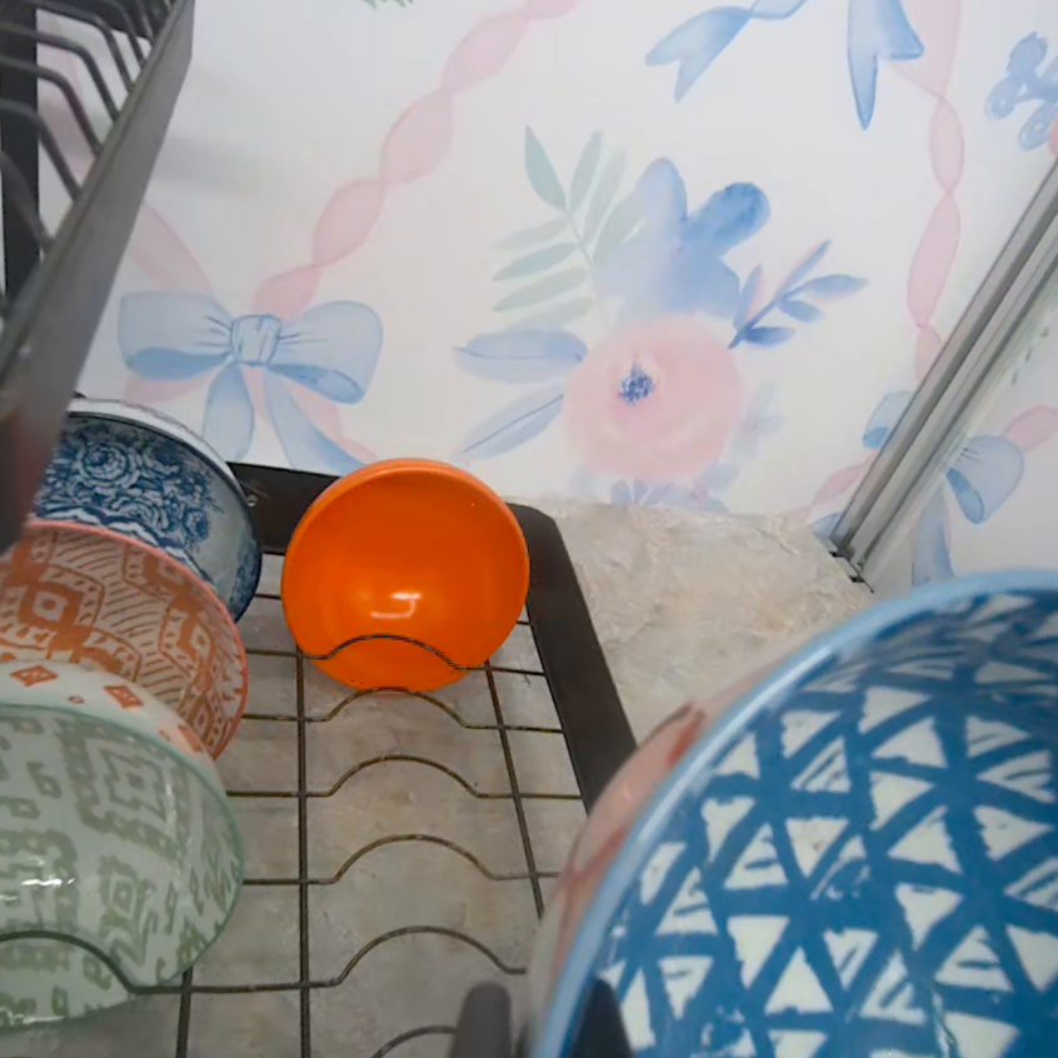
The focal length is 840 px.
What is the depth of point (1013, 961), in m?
0.134
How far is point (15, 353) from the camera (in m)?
0.098
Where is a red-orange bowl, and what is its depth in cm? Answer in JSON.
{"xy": [405, 557], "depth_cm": 39.9}
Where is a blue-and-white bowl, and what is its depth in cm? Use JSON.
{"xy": [964, 907], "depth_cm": 13.5}
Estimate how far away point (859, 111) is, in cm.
51.2
